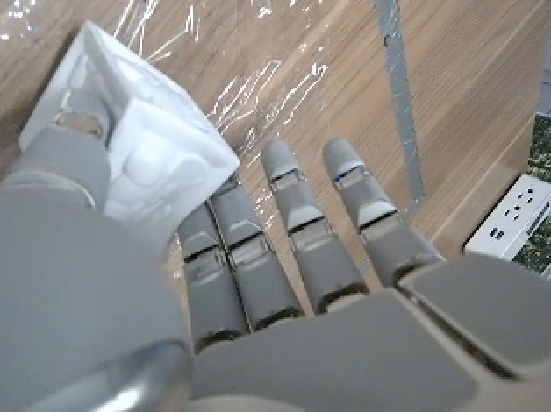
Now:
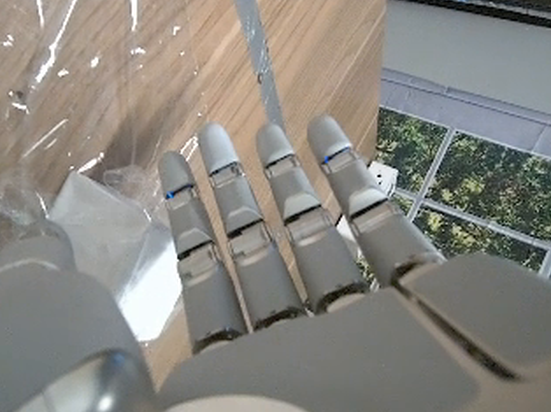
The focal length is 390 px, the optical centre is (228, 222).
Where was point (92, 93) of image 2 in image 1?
[211, 20]
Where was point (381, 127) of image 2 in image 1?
[539, 138]
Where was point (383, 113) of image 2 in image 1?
[543, 121]
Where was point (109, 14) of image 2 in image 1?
out of view
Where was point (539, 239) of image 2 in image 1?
out of view
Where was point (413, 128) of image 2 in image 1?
out of view
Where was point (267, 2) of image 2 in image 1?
out of view
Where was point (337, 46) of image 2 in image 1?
[487, 20]
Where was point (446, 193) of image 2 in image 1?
out of view
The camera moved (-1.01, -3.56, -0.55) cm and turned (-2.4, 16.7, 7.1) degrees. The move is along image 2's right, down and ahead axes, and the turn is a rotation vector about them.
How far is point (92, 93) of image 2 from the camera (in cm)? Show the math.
In image 1: (211, 20)
Lens distortion: small, but non-square pixels can throw off triangulation
Depth by eye ≈ 17.4 cm
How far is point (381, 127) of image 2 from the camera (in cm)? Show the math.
In image 1: (539, 138)
Lens distortion: small, but non-square pixels can throw off triangulation
Depth by eye ≈ 73.7 cm
